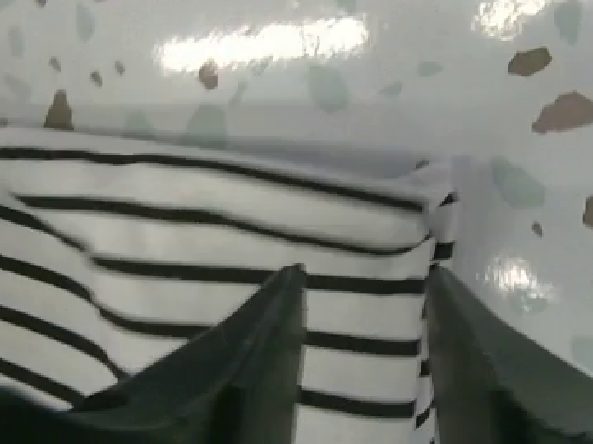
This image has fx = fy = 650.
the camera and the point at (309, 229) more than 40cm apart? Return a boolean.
False

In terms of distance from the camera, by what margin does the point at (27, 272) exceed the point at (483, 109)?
Looks like 8.2cm.

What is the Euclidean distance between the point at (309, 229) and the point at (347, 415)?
Best guess: 7.1cm.

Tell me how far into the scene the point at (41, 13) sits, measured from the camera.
It's about 26.4cm away.

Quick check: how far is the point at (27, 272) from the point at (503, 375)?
That's roughly 25.3cm.

